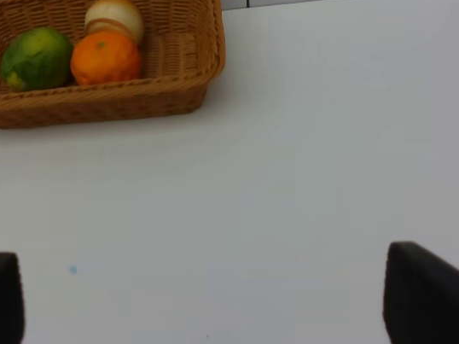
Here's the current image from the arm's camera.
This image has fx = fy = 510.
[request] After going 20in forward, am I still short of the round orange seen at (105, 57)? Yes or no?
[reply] no
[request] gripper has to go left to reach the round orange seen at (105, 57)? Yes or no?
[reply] yes
